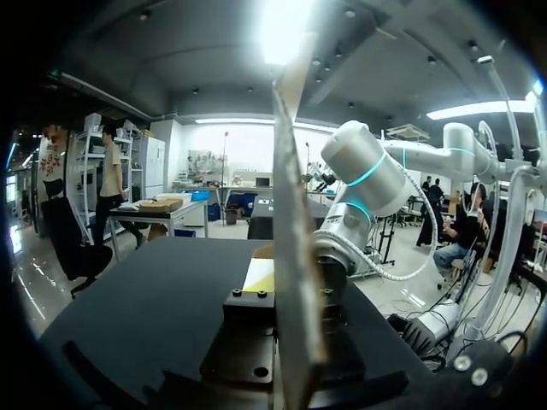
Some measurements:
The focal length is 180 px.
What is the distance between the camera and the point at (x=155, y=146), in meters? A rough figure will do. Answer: The depth is 3.14 m.
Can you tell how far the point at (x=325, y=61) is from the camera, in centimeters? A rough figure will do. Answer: Approximately 235 cm.
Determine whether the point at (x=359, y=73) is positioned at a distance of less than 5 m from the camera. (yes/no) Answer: yes
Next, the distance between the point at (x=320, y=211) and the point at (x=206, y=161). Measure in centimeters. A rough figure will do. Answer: My estimate is 405 cm.
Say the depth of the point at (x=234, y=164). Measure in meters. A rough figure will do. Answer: It's 4.67 m away.
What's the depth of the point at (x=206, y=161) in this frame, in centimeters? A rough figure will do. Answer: Close to 446 cm.
